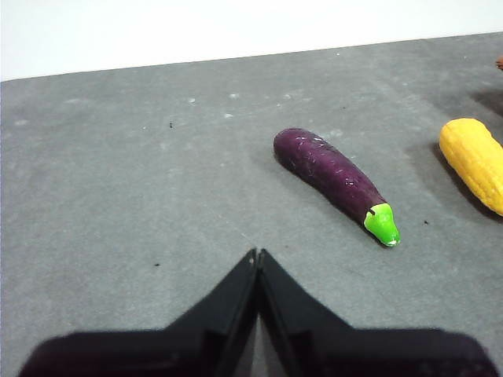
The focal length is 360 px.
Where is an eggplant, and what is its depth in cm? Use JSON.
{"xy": [334, 183], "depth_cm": 30.7}
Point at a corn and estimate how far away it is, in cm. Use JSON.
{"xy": [475, 164], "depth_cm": 30.8}
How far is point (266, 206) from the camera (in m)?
0.32
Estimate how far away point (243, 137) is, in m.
0.43
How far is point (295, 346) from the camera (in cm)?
6.9
